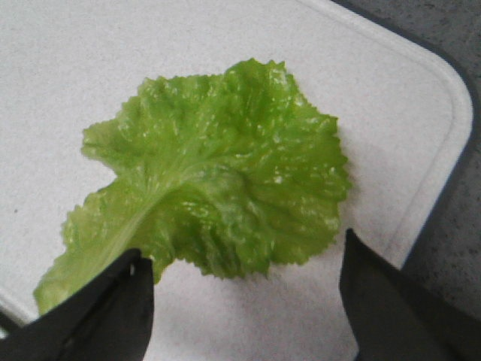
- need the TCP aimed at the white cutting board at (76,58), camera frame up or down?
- Up.
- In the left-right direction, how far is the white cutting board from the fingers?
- 9.7 centimetres to the left.
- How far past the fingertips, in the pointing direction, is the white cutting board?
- Around 12.4 centimetres.
